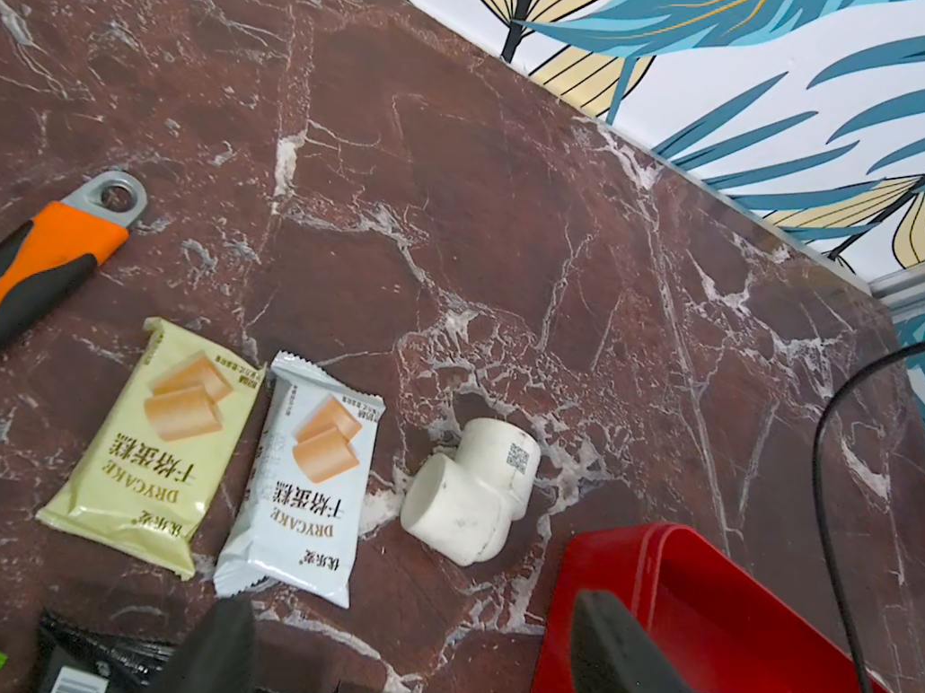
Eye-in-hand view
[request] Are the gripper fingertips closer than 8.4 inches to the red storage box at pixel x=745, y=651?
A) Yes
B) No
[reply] B
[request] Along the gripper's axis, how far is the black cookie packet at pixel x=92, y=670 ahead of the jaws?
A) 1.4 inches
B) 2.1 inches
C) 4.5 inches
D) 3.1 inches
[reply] B
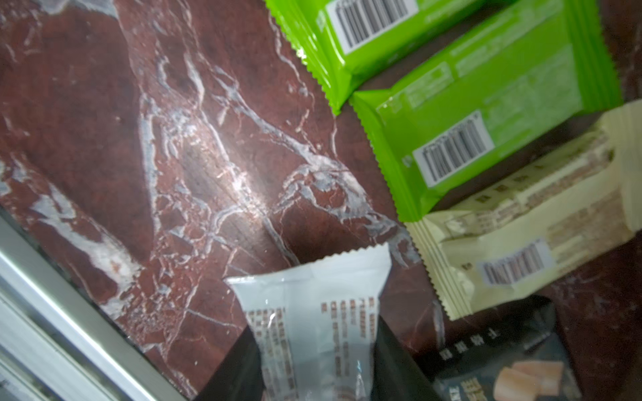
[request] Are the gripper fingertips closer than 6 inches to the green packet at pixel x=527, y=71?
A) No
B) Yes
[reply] B
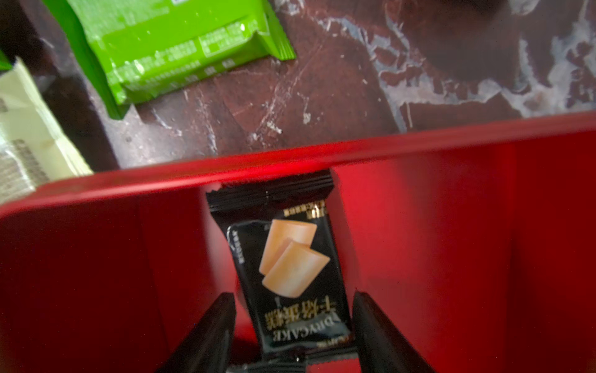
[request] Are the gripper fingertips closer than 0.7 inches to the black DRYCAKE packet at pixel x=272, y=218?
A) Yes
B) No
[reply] B
